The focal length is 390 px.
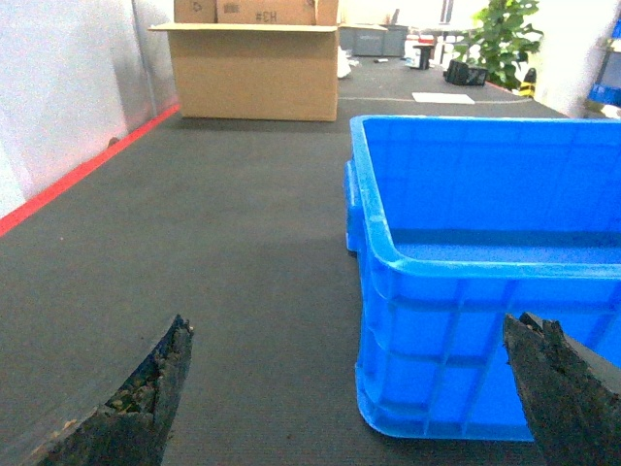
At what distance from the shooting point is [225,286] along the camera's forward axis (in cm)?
47.3

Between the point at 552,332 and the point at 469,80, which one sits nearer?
the point at 552,332

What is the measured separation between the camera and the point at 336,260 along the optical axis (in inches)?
20.54

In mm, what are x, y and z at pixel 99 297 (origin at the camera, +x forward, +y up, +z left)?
(457, -65, 258)

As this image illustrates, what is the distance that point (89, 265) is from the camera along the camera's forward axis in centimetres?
51.3

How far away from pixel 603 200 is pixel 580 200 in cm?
3.0

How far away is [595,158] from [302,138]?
0.664 m

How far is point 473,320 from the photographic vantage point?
0.243 metres

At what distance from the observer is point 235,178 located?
0.783 meters

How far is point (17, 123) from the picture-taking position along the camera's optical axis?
695 millimetres

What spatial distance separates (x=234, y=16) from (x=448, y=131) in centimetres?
86.0

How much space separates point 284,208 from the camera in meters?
0.663

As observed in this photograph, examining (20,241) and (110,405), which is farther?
(20,241)

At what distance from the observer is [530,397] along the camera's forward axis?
9.5cm

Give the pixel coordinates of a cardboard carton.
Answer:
[255,69]

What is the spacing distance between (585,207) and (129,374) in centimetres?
62.8

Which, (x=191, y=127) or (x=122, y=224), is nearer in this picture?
(x=122, y=224)

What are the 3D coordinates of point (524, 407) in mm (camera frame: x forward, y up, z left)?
(96, -41, -50)
